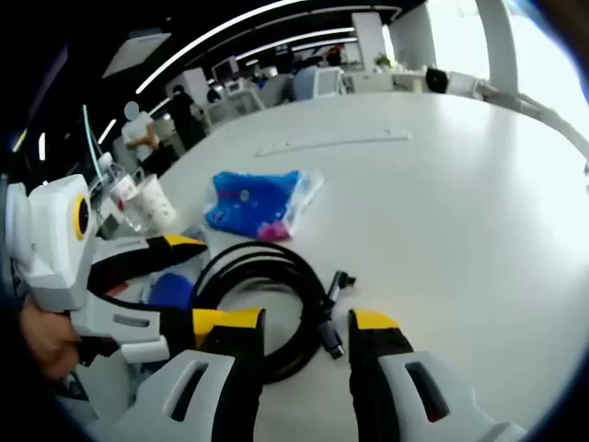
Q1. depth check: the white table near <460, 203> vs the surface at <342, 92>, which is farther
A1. the surface at <342, 92>

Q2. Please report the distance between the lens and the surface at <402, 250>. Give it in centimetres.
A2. 14.7 cm.

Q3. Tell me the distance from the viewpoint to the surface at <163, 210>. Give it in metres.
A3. Roughly 0.260 m from the viewpoint.

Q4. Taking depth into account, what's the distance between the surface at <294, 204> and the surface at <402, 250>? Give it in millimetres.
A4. It's about 108 mm.

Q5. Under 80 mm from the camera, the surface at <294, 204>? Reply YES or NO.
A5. NO

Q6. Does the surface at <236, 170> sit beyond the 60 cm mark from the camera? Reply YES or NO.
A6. NO

